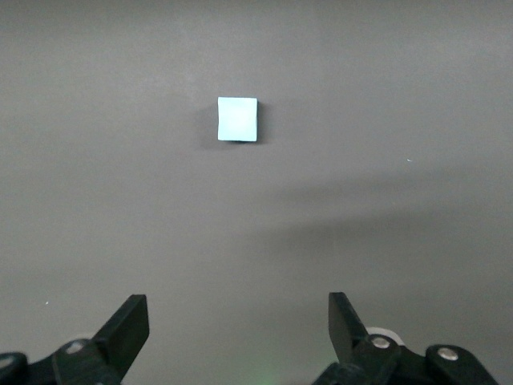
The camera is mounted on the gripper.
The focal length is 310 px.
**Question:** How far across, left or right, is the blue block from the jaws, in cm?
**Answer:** 2 cm to the left.

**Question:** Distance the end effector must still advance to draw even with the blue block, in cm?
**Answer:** 31 cm.

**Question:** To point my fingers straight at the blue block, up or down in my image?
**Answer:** Up.

